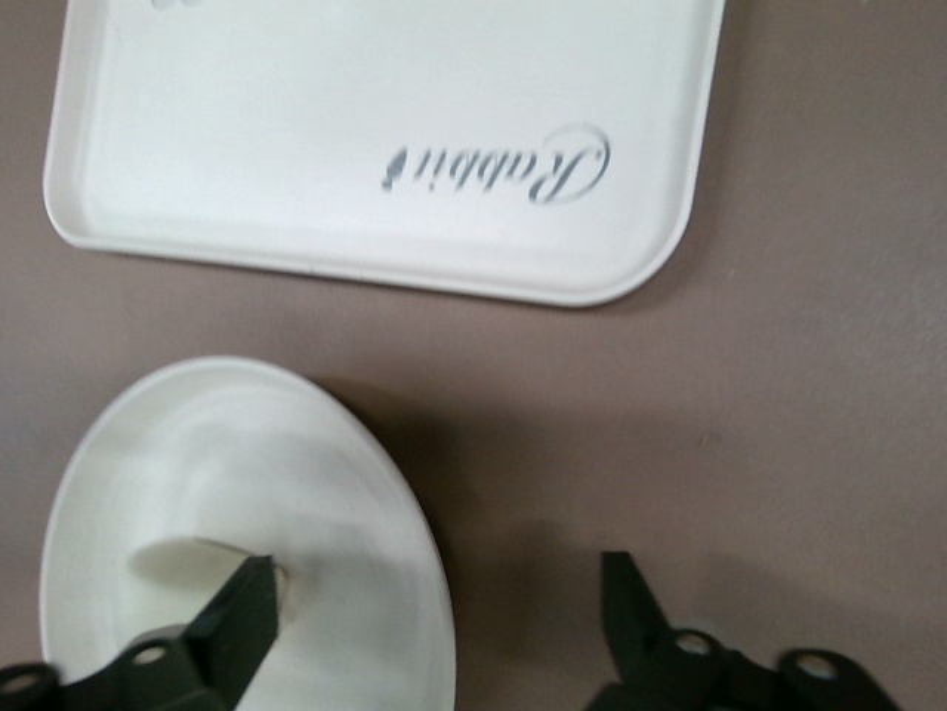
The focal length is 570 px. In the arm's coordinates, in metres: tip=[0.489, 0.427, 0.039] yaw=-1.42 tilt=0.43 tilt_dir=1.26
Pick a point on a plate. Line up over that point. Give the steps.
Plate: at (252, 474)
Where the gripper would land: (486, 536)
Error right in the image: about -0.090 m
Error up in the image: about 0.020 m
Image right, in the arm's axes = (cos(yaw), sin(yaw)) = (cos(-1.42), sin(-1.42)) = (0.150, -0.989)
Image up, in the arm's axes = (-sin(yaw), cos(yaw)) = (0.989, 0.150)
Move = error right * image right + error up * image up = -0.090 * (0.150, -0.989) + 0.020 * (0.989, 0.150) = (0.006, 0.092) m
Target = tip + move = (0.489, 0.427) + (0.006, 0.092) = (0.495, 0.519) m
Distance to move = sqrt(0.006^2 + 0.092^2) = 0.092 m
Lined up already (within 0.02 m)? 0.092 >= 0.02, so no
